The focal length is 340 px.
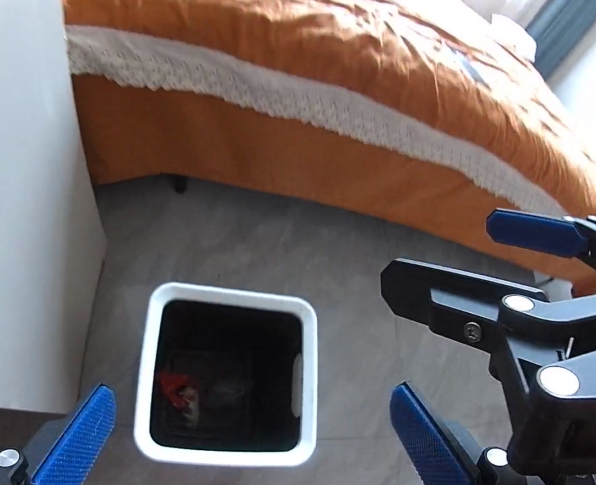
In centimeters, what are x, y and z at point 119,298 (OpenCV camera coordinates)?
(-36.5, 10.8, 62.0)

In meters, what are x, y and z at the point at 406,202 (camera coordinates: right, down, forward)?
(0.244, -0.094, 0.737)

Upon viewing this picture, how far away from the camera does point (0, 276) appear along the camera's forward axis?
0.202m

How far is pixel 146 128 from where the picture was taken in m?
0.516

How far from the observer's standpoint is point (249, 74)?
17.69 inches

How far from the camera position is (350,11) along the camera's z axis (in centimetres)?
48.2

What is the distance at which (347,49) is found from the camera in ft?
1.455

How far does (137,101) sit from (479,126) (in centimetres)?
57.8

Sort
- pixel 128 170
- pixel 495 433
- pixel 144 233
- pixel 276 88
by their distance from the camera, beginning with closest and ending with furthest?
pixel 276 88, pixel 128 170, pixel 144 233, pixel 495 433

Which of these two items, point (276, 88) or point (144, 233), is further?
point (144, 233)

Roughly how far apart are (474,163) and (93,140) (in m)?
0.708

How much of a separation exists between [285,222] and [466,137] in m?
0.484

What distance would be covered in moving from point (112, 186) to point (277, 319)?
22.59 inches

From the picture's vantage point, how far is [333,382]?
693 millimetres

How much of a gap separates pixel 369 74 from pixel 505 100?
370mm

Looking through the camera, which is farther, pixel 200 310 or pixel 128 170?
pixel 128 170

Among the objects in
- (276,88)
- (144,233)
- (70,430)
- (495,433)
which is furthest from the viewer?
(495,433)

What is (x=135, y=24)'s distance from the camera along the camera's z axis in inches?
14.01

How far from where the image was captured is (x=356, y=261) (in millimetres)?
873

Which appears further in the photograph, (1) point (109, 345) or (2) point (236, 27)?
(1) point (109, 345)

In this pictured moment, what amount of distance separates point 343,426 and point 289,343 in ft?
1.097

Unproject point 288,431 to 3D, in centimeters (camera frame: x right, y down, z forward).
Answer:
(-0.6, 24.5, 39.6)

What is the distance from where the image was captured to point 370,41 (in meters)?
0.457
